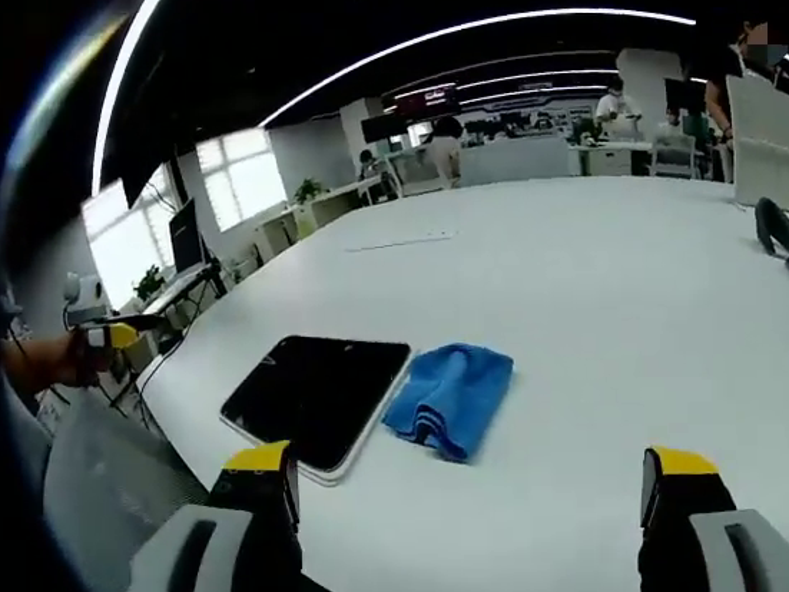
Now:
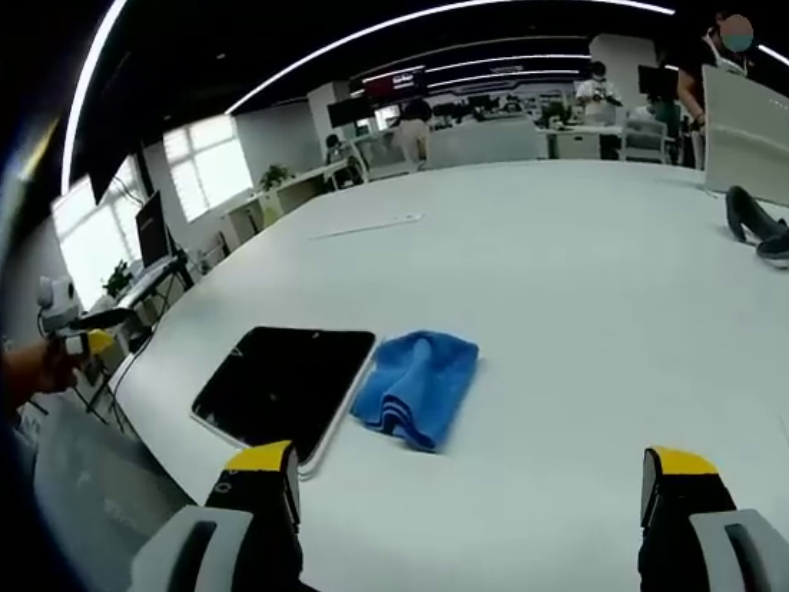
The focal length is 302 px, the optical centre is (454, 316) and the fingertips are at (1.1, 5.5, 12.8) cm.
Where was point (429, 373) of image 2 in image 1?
[463, 385]
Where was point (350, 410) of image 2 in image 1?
[382, 419]
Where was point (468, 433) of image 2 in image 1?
[501, 445]
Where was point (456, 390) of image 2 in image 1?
[490, 402]
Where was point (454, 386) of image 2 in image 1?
[488, 398]
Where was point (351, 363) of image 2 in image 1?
[385, 374]
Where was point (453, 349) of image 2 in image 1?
[487, 361]
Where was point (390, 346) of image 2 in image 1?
[425, 358]
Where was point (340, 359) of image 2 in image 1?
[373, 369]
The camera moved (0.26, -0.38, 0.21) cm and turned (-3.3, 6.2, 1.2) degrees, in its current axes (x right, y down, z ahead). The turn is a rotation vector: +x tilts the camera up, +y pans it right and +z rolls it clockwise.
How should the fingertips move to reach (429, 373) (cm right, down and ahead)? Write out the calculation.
In image 1: (463, 385)
Lens distortion: small
Corrected for the turn = (463, 385) rotated by (3.3, -6.2, -1.2) degrees = (432, 367)
Shift in y = 367 − 373 = -6 px, too small to triangulate
Depth ≈ 22.2 cm
Right of the camera = (x − centre x) × depth / focal length = (429 − 454) × 22.2 / 302 = -1.8 cm
Down from the camera = (y − centre y) × depth / focal length = (373 − 316) × 22.2 / 302 = 4.2 cm
Offset = (right, down, depth) − fingertips = (-1.8, 4.2, 22.2) − (1.1, 5.5, 12.8) = (-2.9, -1.3, 9.4) cm
Would closing now pinch that exact spot? no
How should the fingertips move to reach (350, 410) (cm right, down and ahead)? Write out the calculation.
In image 1: (382, 419)
Lens distortion: small
Corrected for the turn = (382, 419) rotated by (3.3, -6.2, -1.2) degrees = (350, 405)
Shift in y = 405 − 410 = -5 px, too small to triangulate
Depth ≈ 21.8 cm
Right of the camera ≈ -8.2 cm
Down from the camera ≈ 7.4 cm
Offset = (right, down, depth) − fingertips = (-8.2, 7.4, 21.8) − (1.1, 5.5, 12.8) = (-9.3, 1.9, 9.0) cm
Would closing now pinch that exact spot? no
